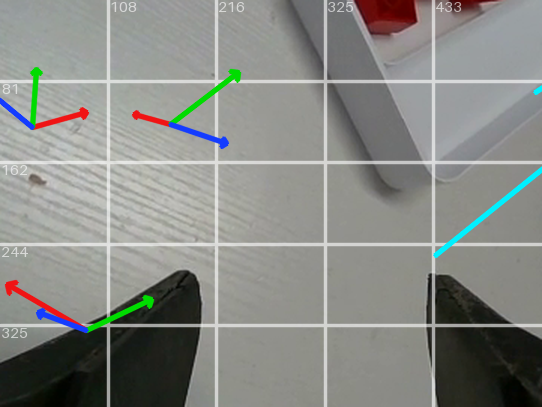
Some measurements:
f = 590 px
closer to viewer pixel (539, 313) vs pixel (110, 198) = pixel (110, 198)
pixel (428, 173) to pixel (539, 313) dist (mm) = 177
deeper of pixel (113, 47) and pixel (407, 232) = pixel (407, 232)
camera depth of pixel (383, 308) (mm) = 349
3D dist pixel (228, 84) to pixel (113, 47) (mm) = 60
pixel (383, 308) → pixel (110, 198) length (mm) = 170
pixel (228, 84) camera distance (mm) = 316
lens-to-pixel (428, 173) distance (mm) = 320
